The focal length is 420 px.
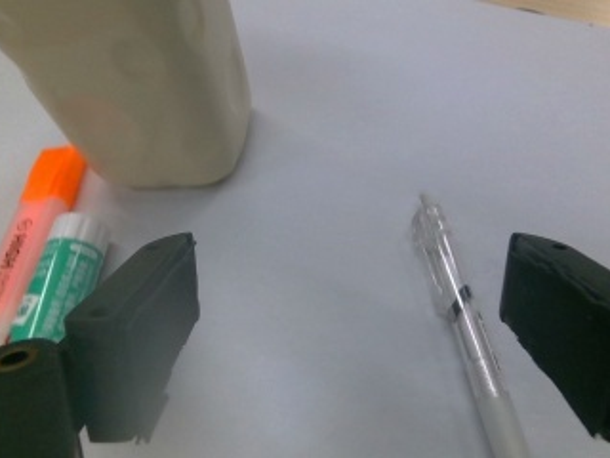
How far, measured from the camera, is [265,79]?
273 millimetres

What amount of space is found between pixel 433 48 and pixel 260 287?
20.1cm

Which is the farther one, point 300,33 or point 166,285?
point 300,33

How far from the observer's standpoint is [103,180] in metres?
0.236

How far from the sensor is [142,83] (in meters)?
0.161

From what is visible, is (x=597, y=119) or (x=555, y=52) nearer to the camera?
(x=597, y=119)

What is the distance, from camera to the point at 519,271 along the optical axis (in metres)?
0.089

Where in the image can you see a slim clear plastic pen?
(464, 321)

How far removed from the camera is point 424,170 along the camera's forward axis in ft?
0.701

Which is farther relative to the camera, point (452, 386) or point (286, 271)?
point (286, 271)

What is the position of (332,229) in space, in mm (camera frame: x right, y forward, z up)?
(13, 199, 0)

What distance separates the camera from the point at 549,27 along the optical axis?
0.275 meters

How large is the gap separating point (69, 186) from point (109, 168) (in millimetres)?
33

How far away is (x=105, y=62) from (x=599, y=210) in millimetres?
220

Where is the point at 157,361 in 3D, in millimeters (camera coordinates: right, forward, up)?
(-27, 77, -24)

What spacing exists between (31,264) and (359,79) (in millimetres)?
208

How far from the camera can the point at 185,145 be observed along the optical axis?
19.1 centimetres

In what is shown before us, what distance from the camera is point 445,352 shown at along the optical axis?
160 millimetres
